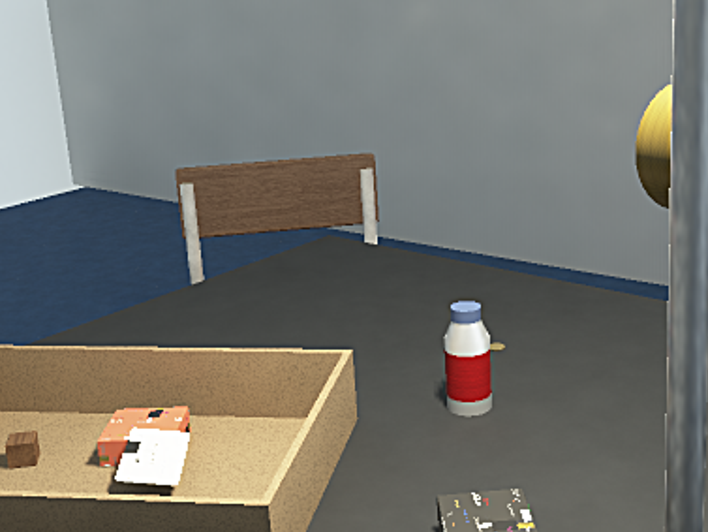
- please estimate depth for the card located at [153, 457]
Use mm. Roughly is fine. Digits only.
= 1026
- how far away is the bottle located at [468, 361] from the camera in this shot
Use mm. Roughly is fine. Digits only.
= 1109
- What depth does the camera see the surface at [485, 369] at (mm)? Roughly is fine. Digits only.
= 1119
